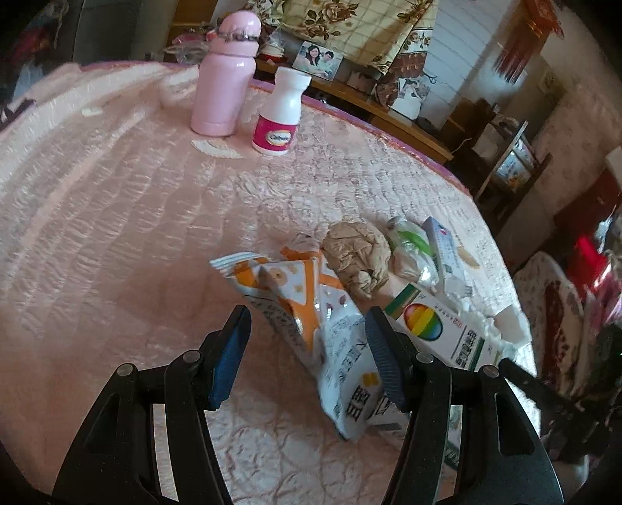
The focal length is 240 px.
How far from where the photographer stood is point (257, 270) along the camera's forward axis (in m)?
0.133

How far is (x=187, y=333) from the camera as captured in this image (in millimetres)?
124

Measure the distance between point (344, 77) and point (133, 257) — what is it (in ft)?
5.120

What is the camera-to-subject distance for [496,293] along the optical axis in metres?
0.295

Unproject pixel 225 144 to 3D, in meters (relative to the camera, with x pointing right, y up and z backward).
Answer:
(-0.099, 0.132, -0.255)

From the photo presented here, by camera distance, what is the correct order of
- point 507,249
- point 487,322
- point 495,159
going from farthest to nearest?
point 507,249 > point 495,159 > point 487,322

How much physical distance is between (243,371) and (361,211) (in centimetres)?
21.1

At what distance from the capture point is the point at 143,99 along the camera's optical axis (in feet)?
0.877

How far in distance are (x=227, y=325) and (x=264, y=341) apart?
0.052 m

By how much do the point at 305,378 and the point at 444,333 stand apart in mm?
101

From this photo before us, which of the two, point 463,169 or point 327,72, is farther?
point 463,169

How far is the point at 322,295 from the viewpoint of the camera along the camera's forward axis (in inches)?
5.39

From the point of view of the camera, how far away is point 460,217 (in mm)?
408

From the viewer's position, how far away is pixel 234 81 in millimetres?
207

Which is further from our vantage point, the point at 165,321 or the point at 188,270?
the point at 188,270

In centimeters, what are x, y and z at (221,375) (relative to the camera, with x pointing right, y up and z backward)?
(-3.0, -4.3, -7.2)

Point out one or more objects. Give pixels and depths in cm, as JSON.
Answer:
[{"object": "orange-and-white crinkled snack wrapper", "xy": [311, 307], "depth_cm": 12.9}]

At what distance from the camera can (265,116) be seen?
23.6 centimetres
